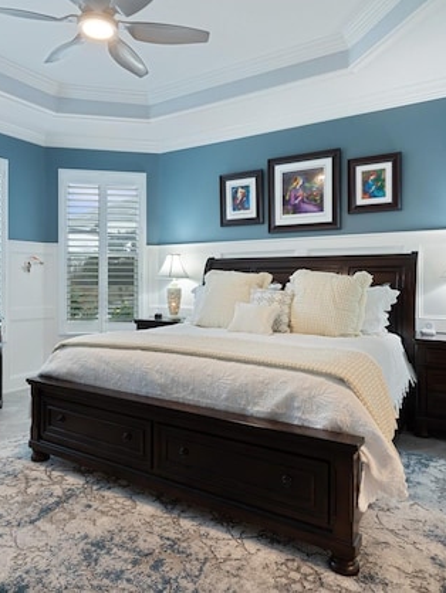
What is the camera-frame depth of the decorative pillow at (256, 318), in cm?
356.1
